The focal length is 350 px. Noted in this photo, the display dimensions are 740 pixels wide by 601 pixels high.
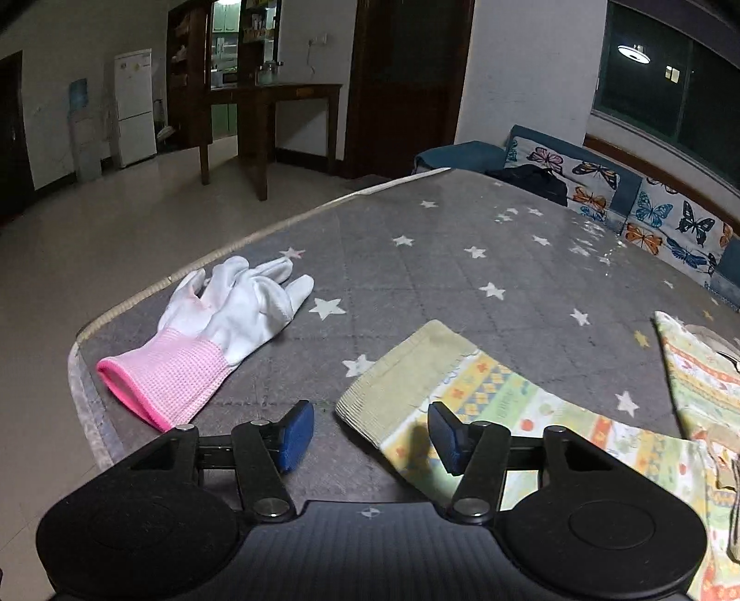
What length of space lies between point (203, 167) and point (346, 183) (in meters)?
1.146

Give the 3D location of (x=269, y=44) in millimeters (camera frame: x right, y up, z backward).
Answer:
(-922, 2532, -2231)

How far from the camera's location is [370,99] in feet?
7.153

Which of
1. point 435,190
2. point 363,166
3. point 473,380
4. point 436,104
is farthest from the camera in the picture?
point 363,166

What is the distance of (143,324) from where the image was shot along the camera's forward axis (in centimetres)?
21.8

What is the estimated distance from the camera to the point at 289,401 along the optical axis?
185 millimetres

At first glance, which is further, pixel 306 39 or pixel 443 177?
pixel 306 39

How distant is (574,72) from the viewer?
1.267 metres

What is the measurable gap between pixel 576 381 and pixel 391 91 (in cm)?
256.3

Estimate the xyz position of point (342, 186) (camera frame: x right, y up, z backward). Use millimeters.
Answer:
(-214, 1019, -2388)

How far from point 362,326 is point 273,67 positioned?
2881 mm

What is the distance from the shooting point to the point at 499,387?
0.643 feet

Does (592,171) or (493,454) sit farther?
(592,171)

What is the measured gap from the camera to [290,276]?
0.876ft

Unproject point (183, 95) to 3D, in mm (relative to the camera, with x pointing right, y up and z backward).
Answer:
(-2245, 2733, -2954)

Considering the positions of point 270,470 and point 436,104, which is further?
point 436,104

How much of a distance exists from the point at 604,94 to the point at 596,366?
2.694 meters

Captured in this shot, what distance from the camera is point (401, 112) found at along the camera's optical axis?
2133mm

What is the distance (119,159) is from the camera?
2807 mm

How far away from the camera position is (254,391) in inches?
7.37

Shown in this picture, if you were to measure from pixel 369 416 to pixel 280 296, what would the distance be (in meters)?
0.100

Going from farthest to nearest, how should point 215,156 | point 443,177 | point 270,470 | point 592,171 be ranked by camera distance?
point 215,156, point 592,171, point 443,177, point 270,470

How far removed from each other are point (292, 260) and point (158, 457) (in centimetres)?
24.0
